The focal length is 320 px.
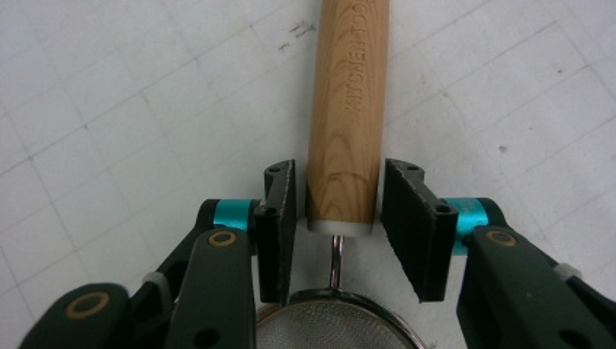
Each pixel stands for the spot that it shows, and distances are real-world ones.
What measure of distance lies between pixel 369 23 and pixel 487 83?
0.166ft

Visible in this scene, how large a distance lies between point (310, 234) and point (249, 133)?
42 mm

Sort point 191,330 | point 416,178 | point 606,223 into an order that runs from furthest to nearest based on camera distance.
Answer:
point 606,223
point 416,178
point 191,330

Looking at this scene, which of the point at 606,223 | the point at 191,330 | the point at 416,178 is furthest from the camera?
the point at 606,223

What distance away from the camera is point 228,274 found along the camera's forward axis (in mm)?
54

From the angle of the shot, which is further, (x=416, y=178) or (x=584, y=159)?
(x=584, y=159)

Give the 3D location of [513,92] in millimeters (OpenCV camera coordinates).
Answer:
(72, -28, 109)

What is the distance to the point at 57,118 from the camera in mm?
117

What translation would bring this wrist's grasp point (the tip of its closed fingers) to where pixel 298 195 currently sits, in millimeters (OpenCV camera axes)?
(-12, 1, -4)

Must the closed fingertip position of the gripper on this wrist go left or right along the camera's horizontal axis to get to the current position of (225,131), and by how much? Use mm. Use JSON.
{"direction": "left", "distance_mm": 38}

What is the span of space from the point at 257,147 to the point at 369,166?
43 mm

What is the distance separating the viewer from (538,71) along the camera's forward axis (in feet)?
0.359

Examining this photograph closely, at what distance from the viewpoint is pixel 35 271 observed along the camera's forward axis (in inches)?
4.40

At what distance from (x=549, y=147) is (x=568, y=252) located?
0.035 metres

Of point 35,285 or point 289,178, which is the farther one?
point 35,285

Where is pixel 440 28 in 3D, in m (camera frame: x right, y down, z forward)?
(0.048, -0.052, 0.113)

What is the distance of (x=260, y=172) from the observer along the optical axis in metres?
0.112

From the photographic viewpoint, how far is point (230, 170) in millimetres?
112

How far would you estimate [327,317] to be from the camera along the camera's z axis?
10.4 centimetres

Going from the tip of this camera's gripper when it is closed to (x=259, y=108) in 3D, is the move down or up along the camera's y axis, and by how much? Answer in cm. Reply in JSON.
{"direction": "up", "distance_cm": 3.0}

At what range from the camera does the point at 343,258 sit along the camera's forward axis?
10.6cm

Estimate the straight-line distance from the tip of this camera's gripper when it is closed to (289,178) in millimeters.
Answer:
32

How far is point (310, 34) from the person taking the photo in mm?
116

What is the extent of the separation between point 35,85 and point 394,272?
14.9 cm

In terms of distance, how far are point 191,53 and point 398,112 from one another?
0.079 m

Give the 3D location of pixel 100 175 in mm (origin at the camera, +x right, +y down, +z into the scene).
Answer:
(-75, 0, 114)

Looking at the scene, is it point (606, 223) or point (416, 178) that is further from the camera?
point (606, 223)
